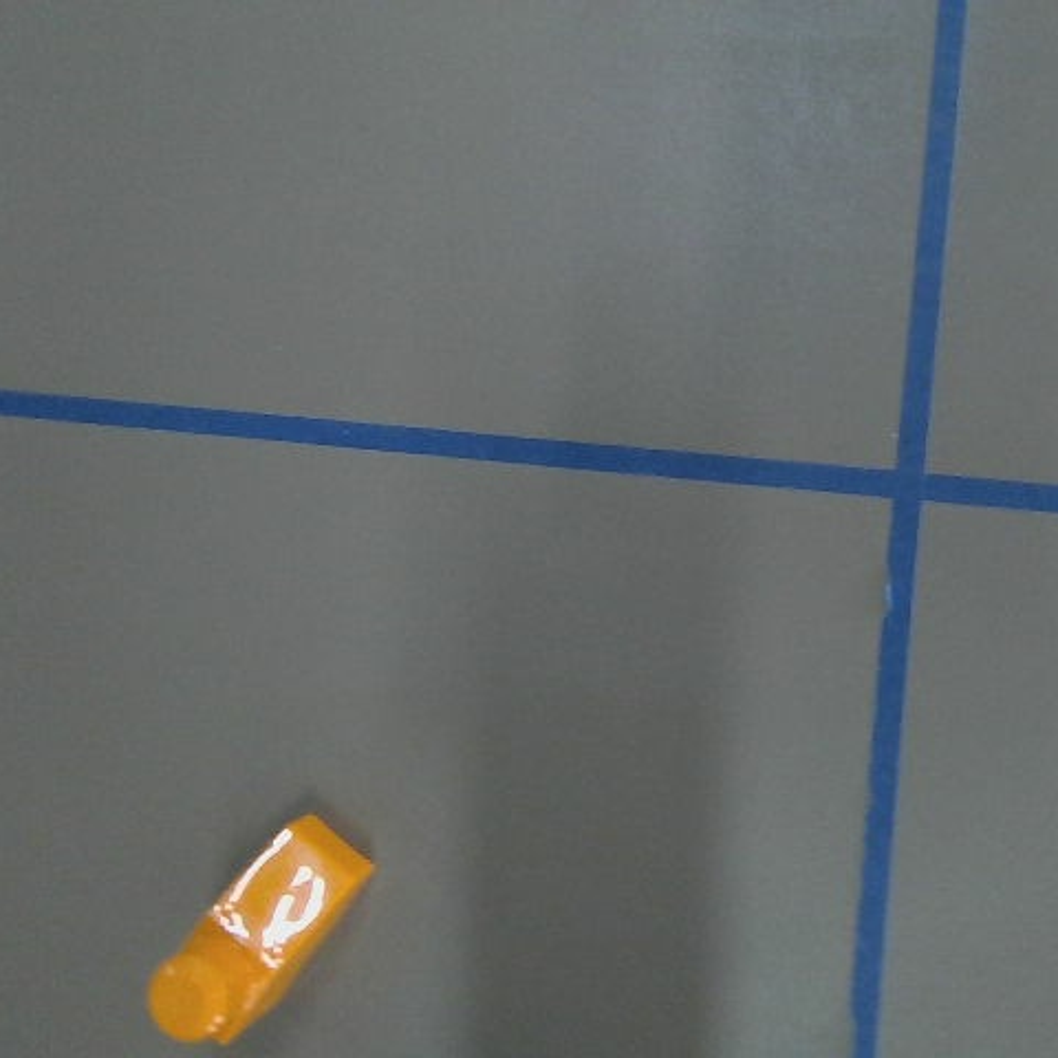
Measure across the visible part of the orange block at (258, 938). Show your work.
True span ≈ 3.6 cm
Opposite edges: (216, 901), (295, 971)
Span in the image = √((295 − 216)² + (971 − 901)²) = 106 px
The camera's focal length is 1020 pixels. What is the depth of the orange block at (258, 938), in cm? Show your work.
Depth = focal length × true span ÷ span in the image = 1020 × 3.6 ÷ 106 = 34.6 cm
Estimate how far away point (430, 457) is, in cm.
37.6
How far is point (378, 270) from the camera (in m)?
0.383
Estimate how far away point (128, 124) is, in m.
0.398
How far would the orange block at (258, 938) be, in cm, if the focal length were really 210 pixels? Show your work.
Depth = focal length × true span ÷ span in the image = 210 × 3.6 ÷ 106 = 7.1 cm
